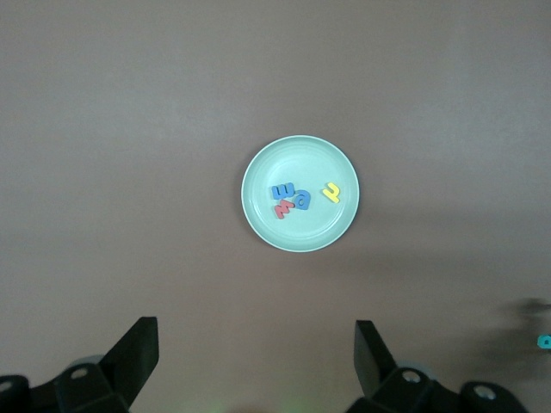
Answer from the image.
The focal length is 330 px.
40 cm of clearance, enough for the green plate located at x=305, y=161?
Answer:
Yes.
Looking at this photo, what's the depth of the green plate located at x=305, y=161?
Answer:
Maybe 57.8 cm.
